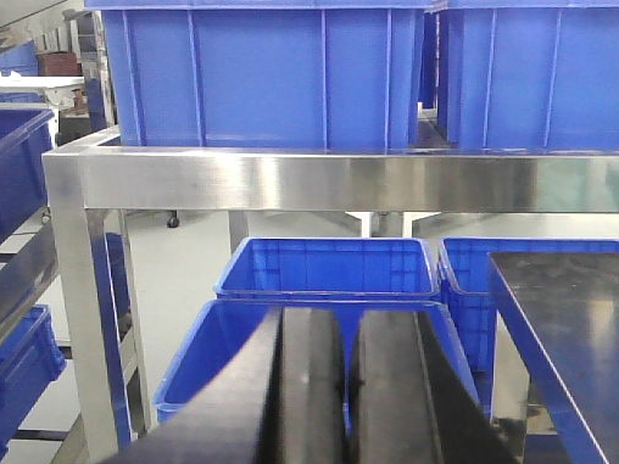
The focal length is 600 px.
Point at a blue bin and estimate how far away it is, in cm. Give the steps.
Location: (273, 72)
Opposite edges: (113, 73), (418, 73)
Apparent size = 418 - 113 = 305 px
Real size ≈ 31.9 cm
Distance from the camera = focal length · real size / apparent size = 600 · 31.9 / 305 = 62.8 cm
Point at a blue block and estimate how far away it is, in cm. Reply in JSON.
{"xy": [271, 268], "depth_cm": 137.8}
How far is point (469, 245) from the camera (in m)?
1.290
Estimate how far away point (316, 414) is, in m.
0.089
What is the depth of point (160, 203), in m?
0.619
